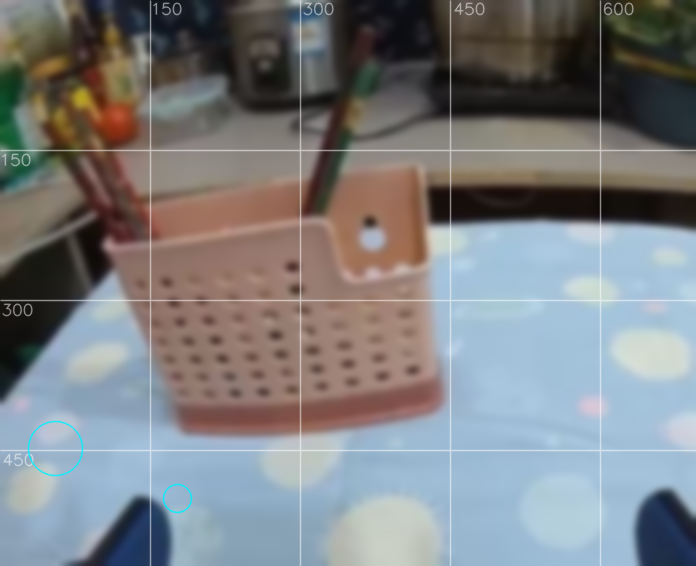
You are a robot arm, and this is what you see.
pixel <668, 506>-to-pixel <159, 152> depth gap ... 77 cm
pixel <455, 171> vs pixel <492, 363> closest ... pixel <492, 363>
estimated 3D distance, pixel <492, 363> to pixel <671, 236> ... 28 cm
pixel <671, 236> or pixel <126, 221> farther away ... pixel <671, 236>
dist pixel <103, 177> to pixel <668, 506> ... 34 cm
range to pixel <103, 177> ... 33 cm
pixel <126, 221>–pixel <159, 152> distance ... 56 cm
